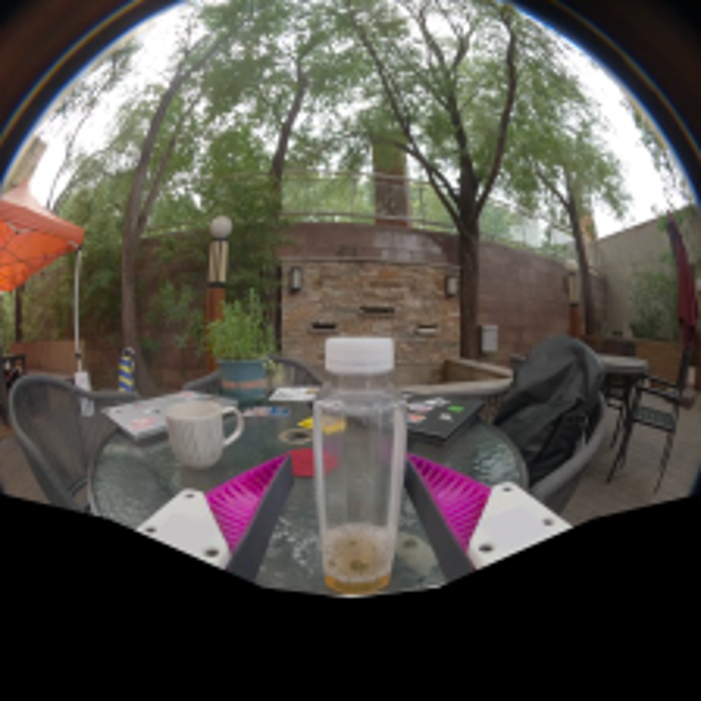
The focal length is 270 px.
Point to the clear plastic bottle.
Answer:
(361, 470)

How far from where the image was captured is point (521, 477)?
0.297m

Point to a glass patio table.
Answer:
[142, 474]

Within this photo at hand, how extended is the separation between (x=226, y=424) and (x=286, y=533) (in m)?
0.365

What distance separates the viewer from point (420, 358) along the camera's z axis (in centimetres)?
350.7

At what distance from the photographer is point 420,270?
11.211ft

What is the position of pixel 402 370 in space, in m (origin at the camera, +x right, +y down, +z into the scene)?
(0.639, 0.280, 3.461)

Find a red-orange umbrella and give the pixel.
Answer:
[32, 236]

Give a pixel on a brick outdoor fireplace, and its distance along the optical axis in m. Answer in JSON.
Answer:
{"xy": [370, 289], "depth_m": 3.311}

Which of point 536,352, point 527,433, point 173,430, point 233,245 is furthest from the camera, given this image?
point 233,245

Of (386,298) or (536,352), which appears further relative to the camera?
(386,298)

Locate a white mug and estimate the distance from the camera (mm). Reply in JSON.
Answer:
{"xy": [201, 433], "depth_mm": 316}

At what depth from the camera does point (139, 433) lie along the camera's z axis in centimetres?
35.4

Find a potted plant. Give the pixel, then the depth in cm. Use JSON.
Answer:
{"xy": [242, 339], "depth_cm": 69.7}

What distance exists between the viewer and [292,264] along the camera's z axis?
310.6cm

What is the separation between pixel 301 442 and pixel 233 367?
32.8 cm

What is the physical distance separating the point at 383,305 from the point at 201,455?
124.91 inches

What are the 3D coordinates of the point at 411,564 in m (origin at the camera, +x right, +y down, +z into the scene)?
(0.049, 0.180, 0.169)

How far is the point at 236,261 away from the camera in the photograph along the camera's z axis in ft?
8.519

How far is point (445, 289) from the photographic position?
3.504m

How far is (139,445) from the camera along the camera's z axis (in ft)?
1.118

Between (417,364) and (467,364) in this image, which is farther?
(417,364)

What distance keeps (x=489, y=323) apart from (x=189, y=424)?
4007mm
